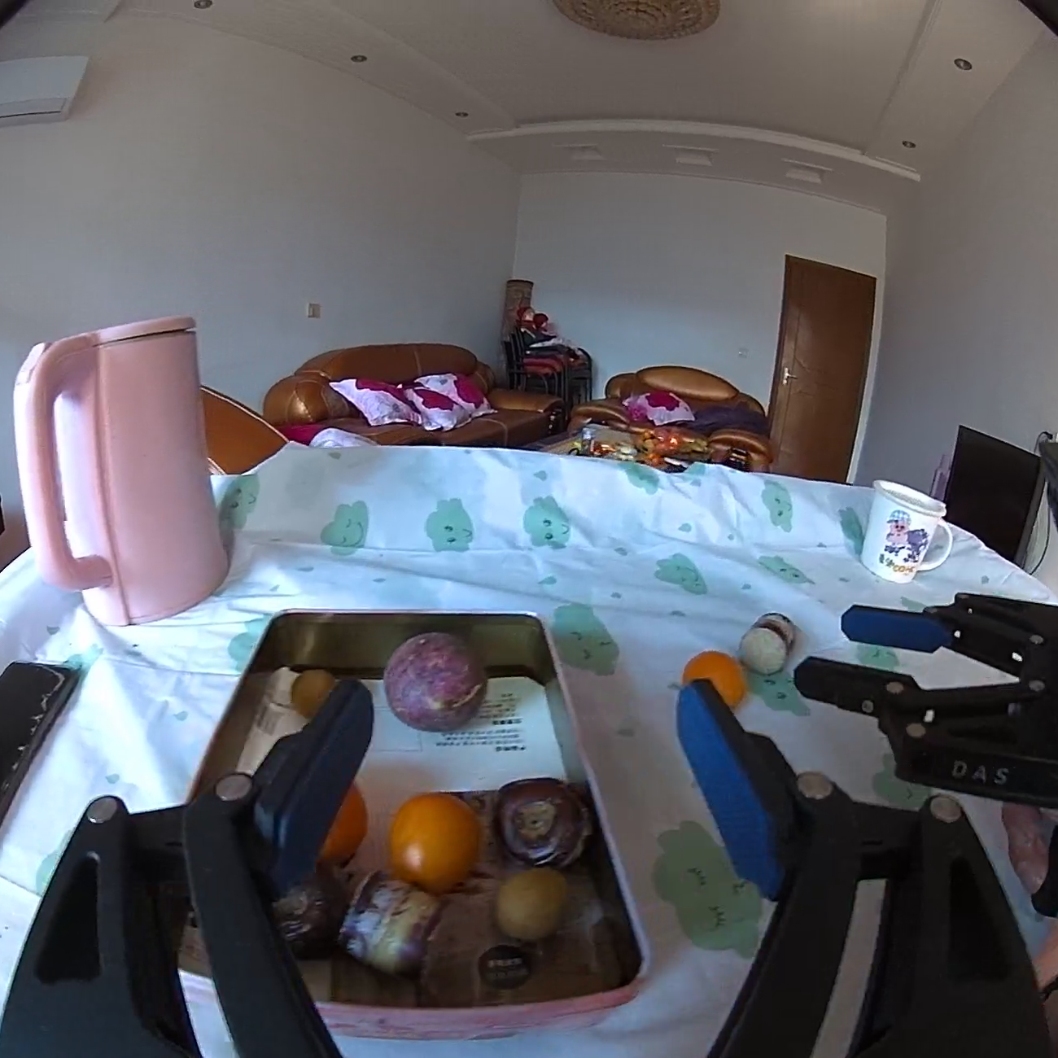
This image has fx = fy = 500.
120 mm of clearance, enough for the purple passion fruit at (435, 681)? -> yes
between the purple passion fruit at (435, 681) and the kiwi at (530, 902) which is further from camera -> the purple passion fruit
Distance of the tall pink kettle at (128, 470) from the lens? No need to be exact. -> about 26 cm
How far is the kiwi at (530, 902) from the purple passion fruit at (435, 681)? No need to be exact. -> about 11 cm
